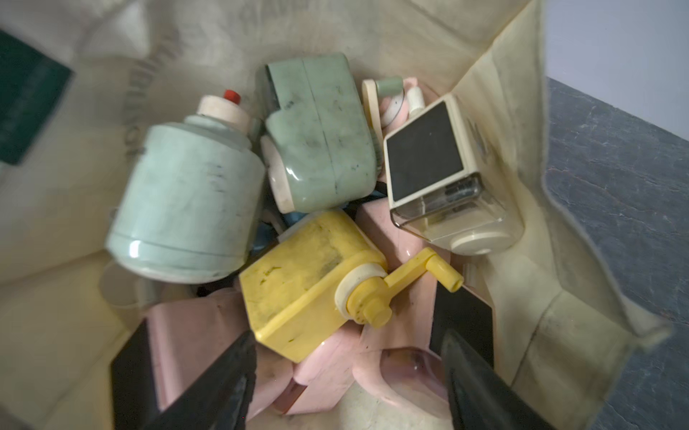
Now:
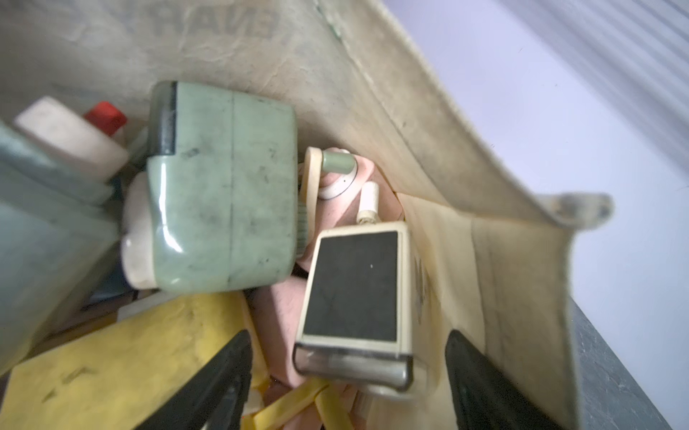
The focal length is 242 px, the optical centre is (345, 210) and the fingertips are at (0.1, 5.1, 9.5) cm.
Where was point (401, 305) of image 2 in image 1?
[460, 143]
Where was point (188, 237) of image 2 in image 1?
[303, 159]
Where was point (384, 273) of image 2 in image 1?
[442, 132]
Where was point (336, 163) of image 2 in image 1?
[387, 86]
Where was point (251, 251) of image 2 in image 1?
[345, 160]
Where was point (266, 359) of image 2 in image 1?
[376, 250]
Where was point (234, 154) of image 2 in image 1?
[314, 97]
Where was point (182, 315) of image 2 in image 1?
[315, 230]
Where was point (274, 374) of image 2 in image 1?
[389, 260]
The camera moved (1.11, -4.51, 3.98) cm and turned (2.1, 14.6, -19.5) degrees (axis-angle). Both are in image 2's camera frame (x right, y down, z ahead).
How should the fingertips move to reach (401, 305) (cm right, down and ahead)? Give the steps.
Same point in image 1: (460, 143)
Lens distortion: small, but non-square pixels can throw off triangulation
Depth by eye ~ 9.3 cm
Right of the camera ~ 2.1 cm
Down from the camera ~ 3.4 cm
From the fingertips = (right, down, depth) - fingertips = (2.1, 3.4, 9.3) - (0.1, 5.1, 9.5) = (2.0, -1.7, -0.2) cm
Would the fingertips close on that exact spot? maybe
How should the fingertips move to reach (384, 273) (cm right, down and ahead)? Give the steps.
Same point in image 1: (442, 132)
Lens distortion: small, but non-square pixels can throw off triangulation
Depth by eye ~ 10.1 cm
Right of the camera = (x - centre x) * depth / focal length = (384 - 345) * 10.1 / 242 = 1.6 cm
Down from the camera = (y - centre y) * depth / focal length = (273 - 210) * 10.1 / 242 = 2.6 cm
From the fingertips = (right, down, depth) - fingertips = (1.6, 2.6, 10.1) - (0.1, 5.1, 9.5) = (1.5, -2.5, 0.6) cm
Would the fingertips close on that exact spot? no
